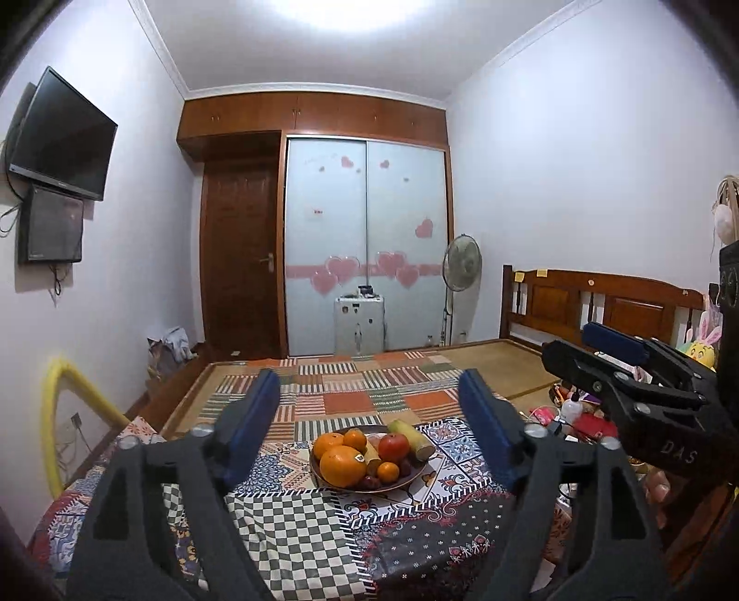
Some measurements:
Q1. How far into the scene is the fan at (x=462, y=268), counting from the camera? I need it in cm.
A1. 203.7 centimetres

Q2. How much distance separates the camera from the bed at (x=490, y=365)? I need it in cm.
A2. 136.5 centimetres

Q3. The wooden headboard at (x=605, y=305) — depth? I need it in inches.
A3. 41.3 inches

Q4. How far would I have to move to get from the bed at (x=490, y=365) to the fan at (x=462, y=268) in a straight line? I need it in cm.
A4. 88.5 centimetres

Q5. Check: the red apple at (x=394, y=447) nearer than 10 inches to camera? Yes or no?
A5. no

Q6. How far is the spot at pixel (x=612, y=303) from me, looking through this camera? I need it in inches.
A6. 39.7 inches

